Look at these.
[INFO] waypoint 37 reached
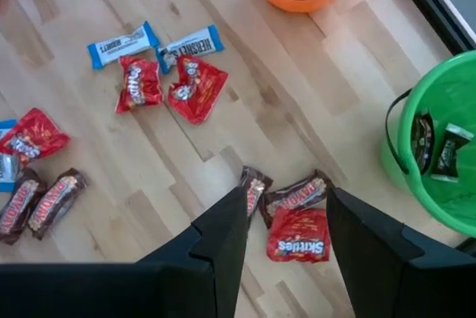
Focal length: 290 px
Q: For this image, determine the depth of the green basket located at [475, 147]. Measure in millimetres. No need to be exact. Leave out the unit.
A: 358
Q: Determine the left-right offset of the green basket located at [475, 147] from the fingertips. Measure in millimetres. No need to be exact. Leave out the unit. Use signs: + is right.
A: 246
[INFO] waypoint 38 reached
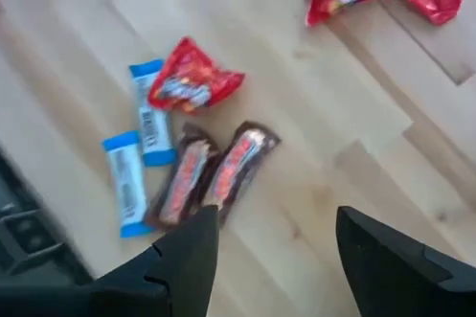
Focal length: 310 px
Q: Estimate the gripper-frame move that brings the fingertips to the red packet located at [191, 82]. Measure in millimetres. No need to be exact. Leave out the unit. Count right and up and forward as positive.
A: [-67, 33, 181]
